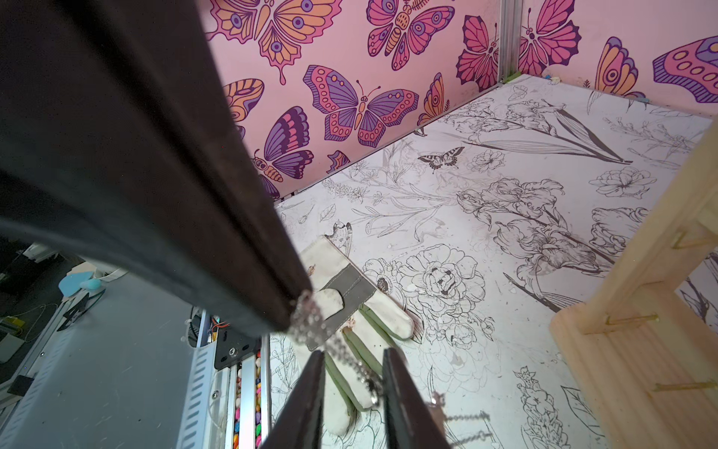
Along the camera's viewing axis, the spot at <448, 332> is 29.8 cm out.
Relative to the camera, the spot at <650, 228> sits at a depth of 15.4 cm.
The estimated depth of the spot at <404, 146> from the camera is 59.2 cm.
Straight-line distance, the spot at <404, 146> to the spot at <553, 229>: 34.4 cm.
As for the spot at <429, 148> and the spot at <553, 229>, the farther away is the spot at <429, 148>.
